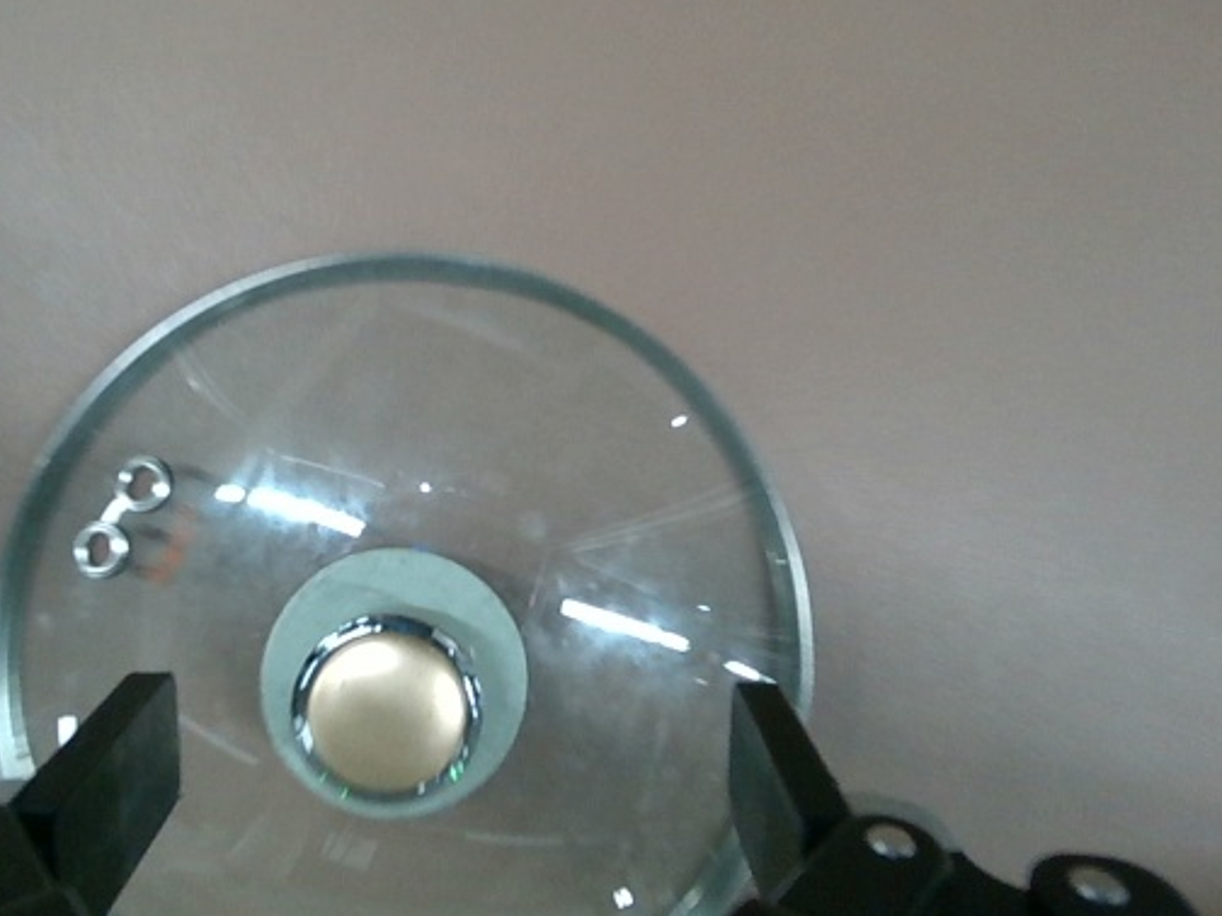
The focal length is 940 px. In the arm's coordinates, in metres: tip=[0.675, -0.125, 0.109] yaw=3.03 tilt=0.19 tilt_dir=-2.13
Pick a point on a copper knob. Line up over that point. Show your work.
Copper knob: pixel (386, 706)
Spot straight below the gripper: (451, 661)
Offset right in the picture ≈ -0.015 m
Offset up in the picture ≈ -0.010 m
Picture right, in the arm's axes = (cos(yaw), sin(yaw)) = (cos(3.03), sin(3.03)) = (-0.994, 0.111)
Picture up, in the arm's axes = (-sin(yaw), cos(yaw)) = (-0.111, -0.994)
Move = offset right × picture right + offset up × picture up = -0.015 × (-0.994, 0.111) + (-0.010) × (-0.111, -0.994) = (0.016, 0.008) m
New position = tip + move = (0.675, -0.125) + (0.016, 0.008) = (0.691, -0.117) m
Length of the move = √(0.016² + 0.008²) = 0.018 m
Lined up before the move (within 0.02 m)? 0.018 < 0.02, so yes
